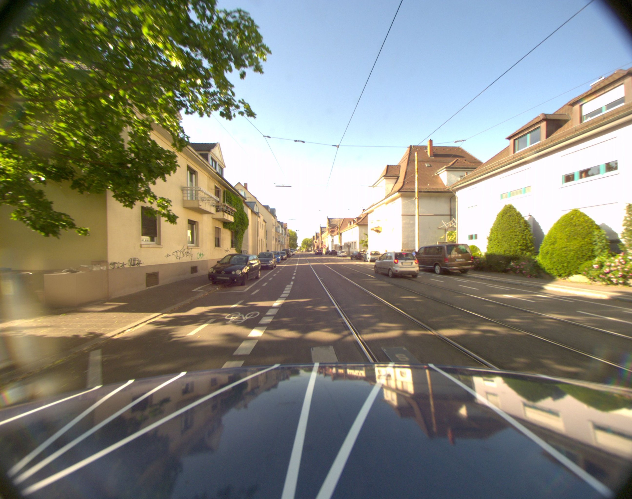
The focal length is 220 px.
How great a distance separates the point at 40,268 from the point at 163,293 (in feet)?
11.1

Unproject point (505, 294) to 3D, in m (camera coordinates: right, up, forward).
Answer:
(6.98, -1.58, 8.23)

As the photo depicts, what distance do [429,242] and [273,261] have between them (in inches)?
777

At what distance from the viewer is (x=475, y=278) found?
1246 cm

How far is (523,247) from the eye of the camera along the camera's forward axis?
12.6 metres

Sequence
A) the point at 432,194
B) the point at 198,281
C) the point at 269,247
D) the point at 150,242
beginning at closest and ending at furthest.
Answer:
the point at 150,242 < the point at 198,281 < the point at 432,194 < the point at 269,247

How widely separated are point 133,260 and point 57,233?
2.88 m

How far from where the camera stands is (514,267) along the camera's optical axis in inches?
488

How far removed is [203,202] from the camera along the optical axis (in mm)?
14209

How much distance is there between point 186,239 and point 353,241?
43.3 m

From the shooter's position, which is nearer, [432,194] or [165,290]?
[165,290]

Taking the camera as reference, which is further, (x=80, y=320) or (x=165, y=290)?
(x=165, y=290)

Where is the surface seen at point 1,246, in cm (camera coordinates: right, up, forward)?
(-983, 17, 691)

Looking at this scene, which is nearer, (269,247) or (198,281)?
(198,281)

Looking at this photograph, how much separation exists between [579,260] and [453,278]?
4.95 metres

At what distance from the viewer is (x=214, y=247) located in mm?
16036

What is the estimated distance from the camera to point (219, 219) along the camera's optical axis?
611 inches

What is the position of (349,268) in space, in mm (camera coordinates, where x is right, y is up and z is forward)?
(2769, -1416, 19197)

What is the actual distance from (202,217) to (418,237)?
20209 mm

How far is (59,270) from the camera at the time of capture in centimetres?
703

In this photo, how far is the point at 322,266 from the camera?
69.1 feet

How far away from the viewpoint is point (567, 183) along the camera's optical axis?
12.5 metres

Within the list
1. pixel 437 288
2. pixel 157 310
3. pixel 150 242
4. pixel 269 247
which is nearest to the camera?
pixel 157 310
